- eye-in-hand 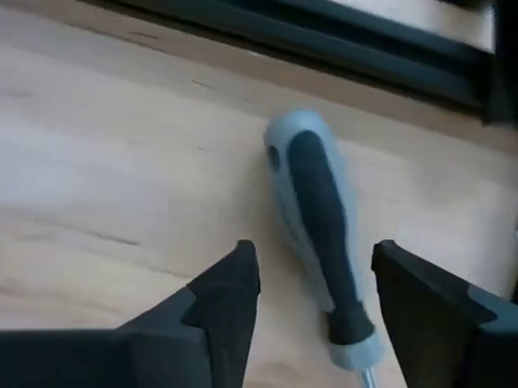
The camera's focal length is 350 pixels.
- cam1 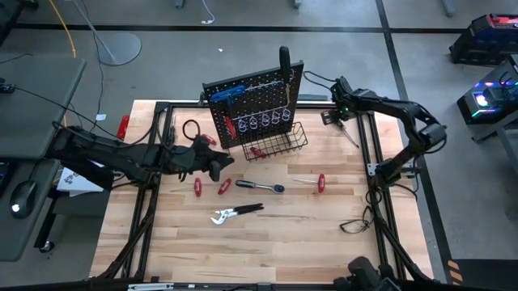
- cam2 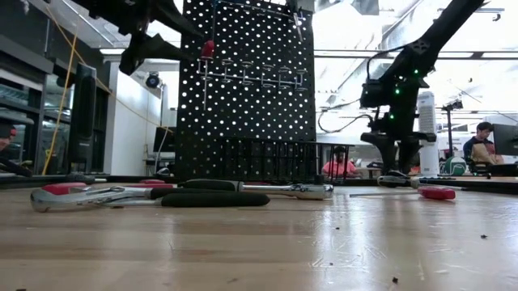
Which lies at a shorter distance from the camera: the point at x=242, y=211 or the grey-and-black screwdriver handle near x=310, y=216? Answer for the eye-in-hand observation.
The grey-and-black screwdriver handle near x=310, y=216.
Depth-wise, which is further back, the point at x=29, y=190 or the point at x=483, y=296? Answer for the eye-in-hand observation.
The point at x=29, y=190.
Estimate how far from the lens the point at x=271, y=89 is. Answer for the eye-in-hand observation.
0.146 metres.
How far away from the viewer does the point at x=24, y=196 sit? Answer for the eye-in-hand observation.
0.148 metres.
